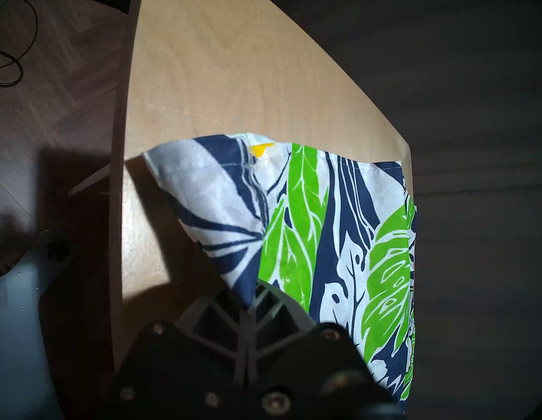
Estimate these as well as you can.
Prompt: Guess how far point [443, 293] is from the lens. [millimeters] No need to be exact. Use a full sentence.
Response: The estimated depth of point [443, 293] from the camera is 910mm.

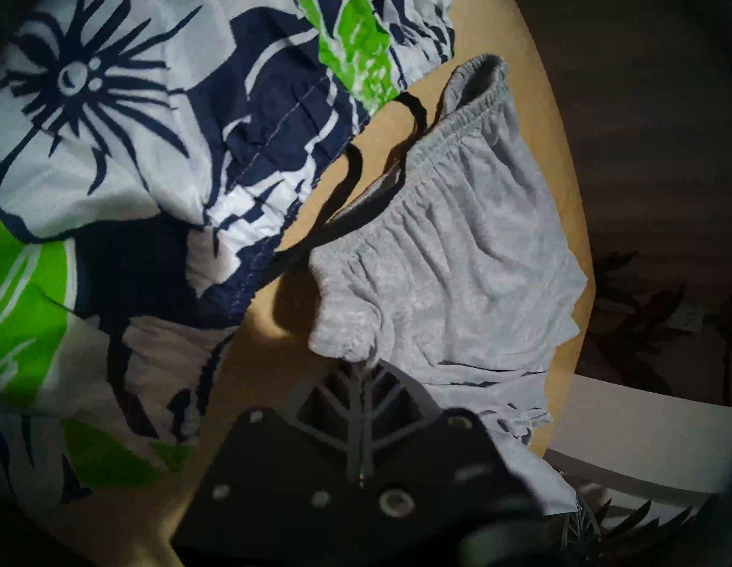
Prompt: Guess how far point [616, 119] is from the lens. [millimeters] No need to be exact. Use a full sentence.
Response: The estimated depth of point [616, 119] from the camera is 659mm.

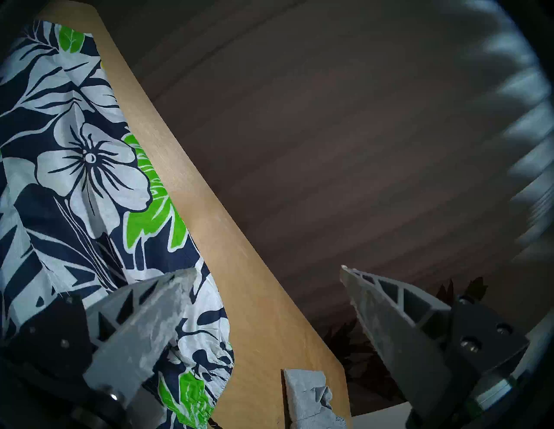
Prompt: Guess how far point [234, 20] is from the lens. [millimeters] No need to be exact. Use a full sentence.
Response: The estimated depth of point [234, 20] from the camera is 650mm.

